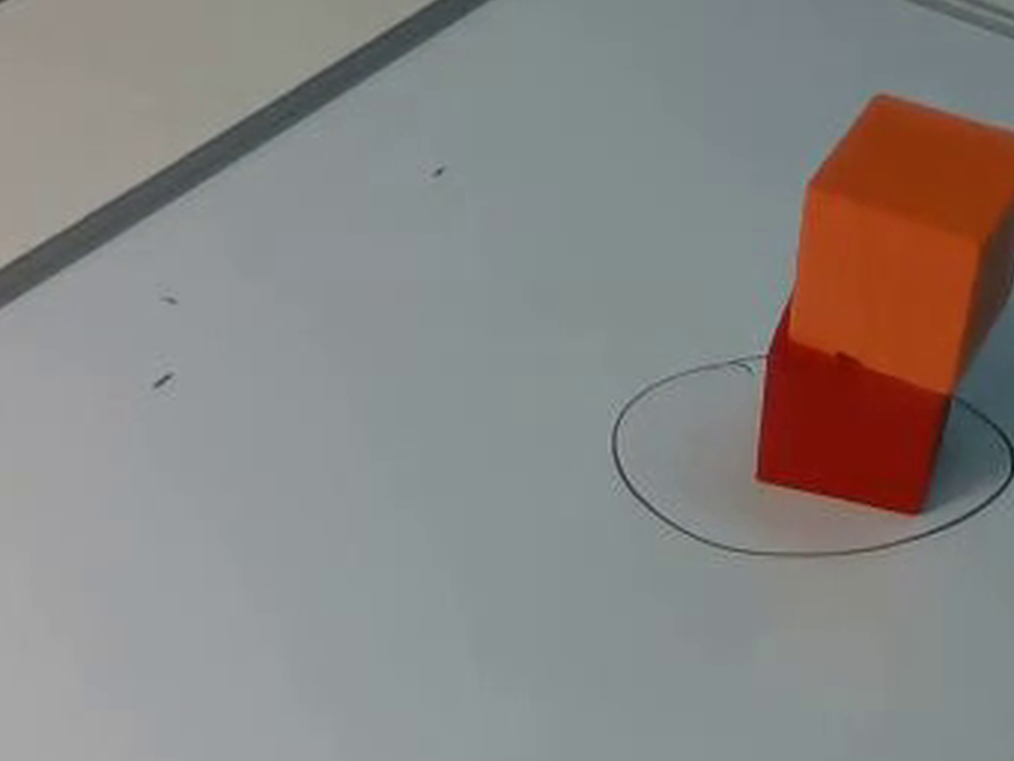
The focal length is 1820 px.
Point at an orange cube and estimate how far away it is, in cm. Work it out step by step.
Pixel: (911, 231)
Edges: (871, 368), (946, 113)
Span in the image = √((946 − 871)² + (368 − 113)²) = 266 px
Actual span ≈ 7.0 cm
Distance from the camera = focal length × actual span ÷ span in the image = 1820 × 7.0 ÷ 266 = 47.9 cm
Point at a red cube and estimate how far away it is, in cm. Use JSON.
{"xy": [851, 434], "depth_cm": 51.7}
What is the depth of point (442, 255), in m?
0.621
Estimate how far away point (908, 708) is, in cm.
49.0
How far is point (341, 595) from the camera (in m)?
0.516
